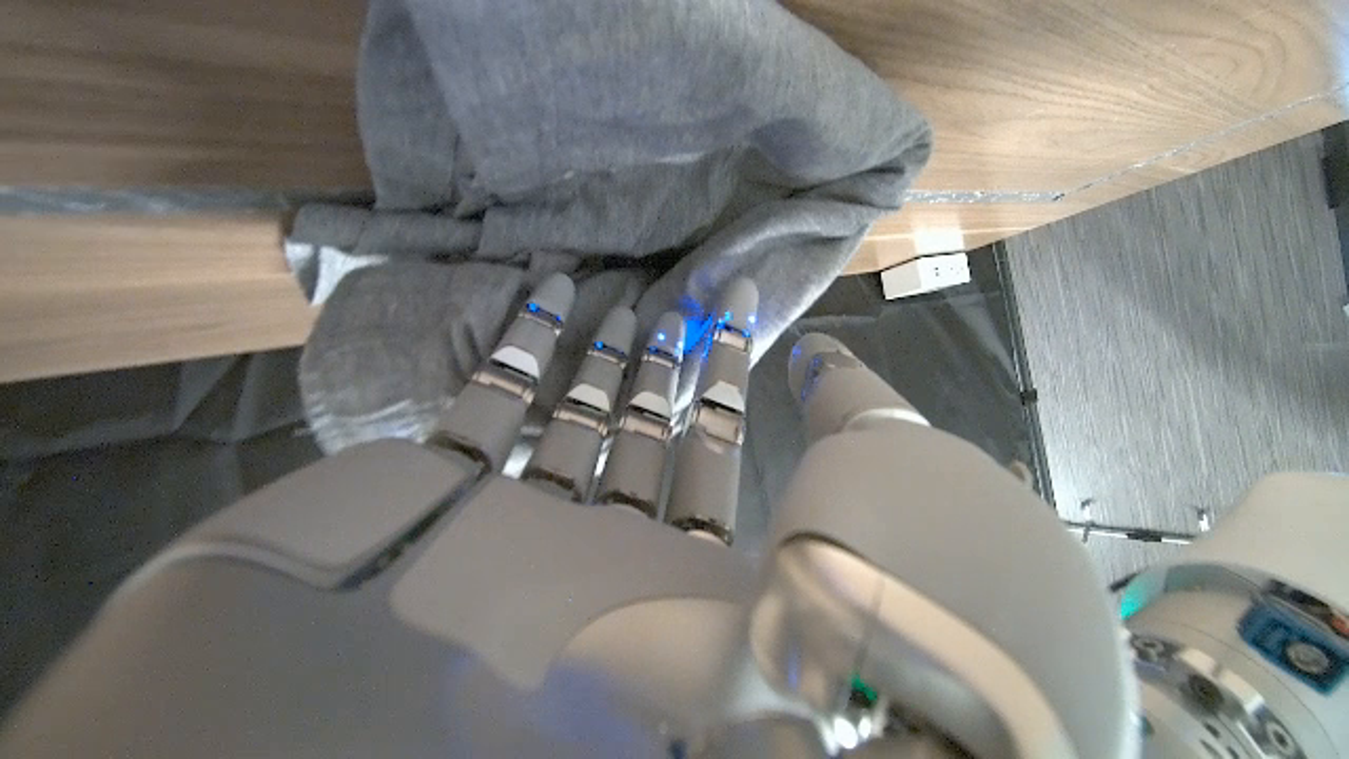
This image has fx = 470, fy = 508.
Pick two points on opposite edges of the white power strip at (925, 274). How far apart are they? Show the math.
True size ≈ 15.1 cm
Opposite edges: (884, 284), (968, 264)
Size in the image = √((968 − 884)² + (284 − 264)²) = 86 px
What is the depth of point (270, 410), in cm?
36.7
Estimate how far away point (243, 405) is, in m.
0.359
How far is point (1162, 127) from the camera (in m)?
0.350
